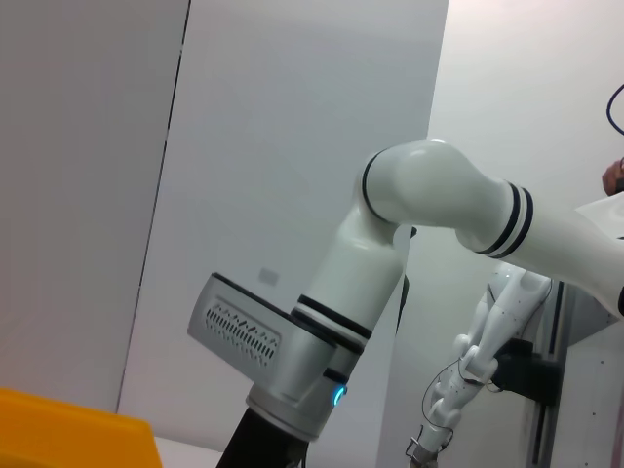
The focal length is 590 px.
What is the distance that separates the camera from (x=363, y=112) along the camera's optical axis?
2.937 ft

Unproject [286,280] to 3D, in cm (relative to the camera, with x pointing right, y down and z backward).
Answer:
(-2.9, 6.6, -89.6)

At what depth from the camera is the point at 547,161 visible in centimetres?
231.6

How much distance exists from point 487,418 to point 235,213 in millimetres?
1896

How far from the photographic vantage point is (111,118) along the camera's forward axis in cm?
77.0

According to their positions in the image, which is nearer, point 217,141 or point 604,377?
point 217,141

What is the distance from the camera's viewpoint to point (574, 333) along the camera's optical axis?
1.897 meters

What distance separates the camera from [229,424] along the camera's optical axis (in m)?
0.893

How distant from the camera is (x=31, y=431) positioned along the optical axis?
1.872 feet

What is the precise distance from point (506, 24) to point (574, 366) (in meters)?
1.327

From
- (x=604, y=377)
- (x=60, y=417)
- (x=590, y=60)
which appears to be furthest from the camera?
(x=590, y=60)

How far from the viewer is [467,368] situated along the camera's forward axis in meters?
1.917

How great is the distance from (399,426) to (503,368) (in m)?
0.562

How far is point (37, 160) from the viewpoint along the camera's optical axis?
64.1 centimetres

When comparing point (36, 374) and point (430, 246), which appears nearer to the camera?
point (36, 374)

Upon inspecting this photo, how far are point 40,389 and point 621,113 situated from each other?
84.34 inches

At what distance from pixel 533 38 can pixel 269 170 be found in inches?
72.71

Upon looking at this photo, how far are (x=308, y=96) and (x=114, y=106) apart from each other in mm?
288

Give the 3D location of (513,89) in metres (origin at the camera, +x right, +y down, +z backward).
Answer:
(0.811, -0.576, -2.337)

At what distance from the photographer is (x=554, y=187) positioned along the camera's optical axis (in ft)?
7.599

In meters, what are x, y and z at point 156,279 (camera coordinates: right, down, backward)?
(-0.230, 0.066, -0.921)

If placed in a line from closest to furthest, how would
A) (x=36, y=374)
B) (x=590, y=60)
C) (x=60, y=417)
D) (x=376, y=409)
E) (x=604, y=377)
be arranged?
(x=60, y=417), (x=36, y=374), (x=376, y=409), (x=604, y=377), (x=590, y=60)

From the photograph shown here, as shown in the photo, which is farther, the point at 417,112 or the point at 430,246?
the point at 430,246
